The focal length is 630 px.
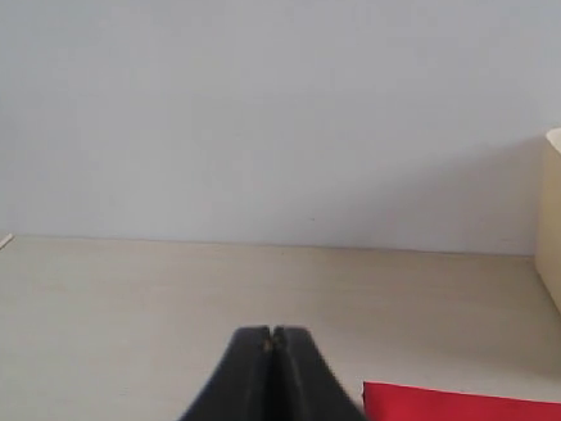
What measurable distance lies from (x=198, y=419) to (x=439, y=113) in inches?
19.62

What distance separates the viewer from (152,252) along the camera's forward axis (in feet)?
2.009

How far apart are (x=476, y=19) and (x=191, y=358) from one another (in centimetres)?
34.5

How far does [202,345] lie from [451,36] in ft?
1.036

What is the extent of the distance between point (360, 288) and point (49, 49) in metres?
0.345

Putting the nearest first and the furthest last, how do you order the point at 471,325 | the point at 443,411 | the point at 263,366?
the point at 263,366 < the point at 443,411 < the point at 471,325

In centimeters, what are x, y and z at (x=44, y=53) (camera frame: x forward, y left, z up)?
(56.3, 21.1, 14.0)

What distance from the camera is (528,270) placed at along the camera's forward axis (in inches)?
22.15

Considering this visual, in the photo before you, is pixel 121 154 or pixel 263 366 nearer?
pixel 263 366

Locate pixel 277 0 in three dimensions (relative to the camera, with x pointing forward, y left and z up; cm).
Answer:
(52.1, 0.2, 17.3)

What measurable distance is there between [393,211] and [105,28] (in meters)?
0.304

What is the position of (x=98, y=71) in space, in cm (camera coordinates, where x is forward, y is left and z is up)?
(56.4, 16.3, 12.5)

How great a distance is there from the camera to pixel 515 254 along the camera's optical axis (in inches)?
23.28

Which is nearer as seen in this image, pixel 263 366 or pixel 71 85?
pixel 263 366

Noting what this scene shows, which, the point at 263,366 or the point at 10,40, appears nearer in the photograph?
the point at 263,366

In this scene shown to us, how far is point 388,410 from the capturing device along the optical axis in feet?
1.247

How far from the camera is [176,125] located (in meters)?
0.577

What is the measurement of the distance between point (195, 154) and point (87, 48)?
0.434 ft

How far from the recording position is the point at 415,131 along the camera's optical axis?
0.555m

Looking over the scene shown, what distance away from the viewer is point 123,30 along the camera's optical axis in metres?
0.546

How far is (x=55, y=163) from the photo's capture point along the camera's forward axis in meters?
0.608

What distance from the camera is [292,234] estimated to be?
2.003ft

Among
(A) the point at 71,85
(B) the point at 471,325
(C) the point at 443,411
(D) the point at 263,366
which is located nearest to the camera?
(D) the point at 263,366
